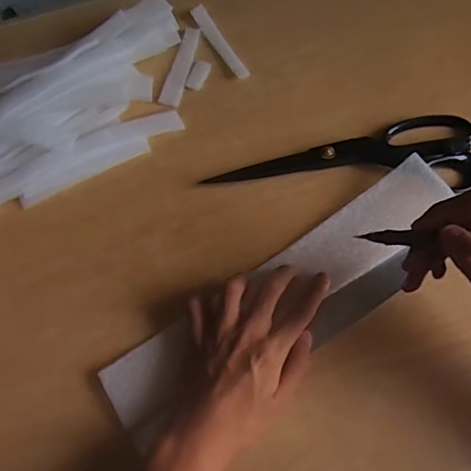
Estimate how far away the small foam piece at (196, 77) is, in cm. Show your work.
Endpoints: (205, 61), (191, 89)
True size ≈ 3.3 cm
Apparent size = sqrt((205 - 191)^2 + (89 - 61)^2) = 31 px
Focal length ≈ 500 px
Distance from the camera = focal length * true size / apparent size = 500 * 3.3 / 31 = 53.2 cm
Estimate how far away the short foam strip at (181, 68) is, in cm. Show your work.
Endpoints: (193, 28), (167, 105)
True size ≈ 8.6 cm
Apparent size = sqrt((193 - 167)^2 + (105 - 28)^2) = 81 px
Distance from the camera = focal length * true size / apparent size = 500 * 8.6 / 81 = 53.1 cm
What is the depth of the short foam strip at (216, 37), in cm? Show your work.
Endpoints: (194, 7), (244, 79)
True size ≈ 9.2 cm
Apparent size = sqrt((244 - 194)^2 + (79 - 7)^2) = 88 px
Distance from the camera = focal length * true size / apparent size = 500 * 9.2 / 88 = 52.3 cm
